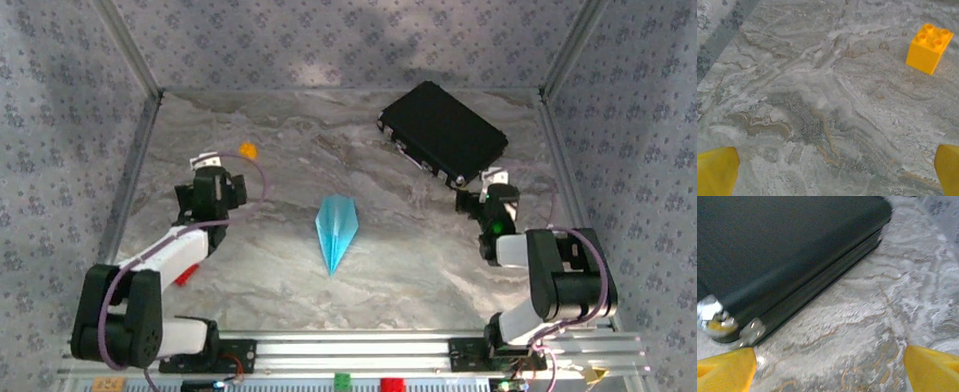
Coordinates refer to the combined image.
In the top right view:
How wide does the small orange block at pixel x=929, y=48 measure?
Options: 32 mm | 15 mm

32 mm

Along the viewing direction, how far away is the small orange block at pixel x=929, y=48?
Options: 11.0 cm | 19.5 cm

19.5 cm

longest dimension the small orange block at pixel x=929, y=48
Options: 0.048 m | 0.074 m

0.048 m

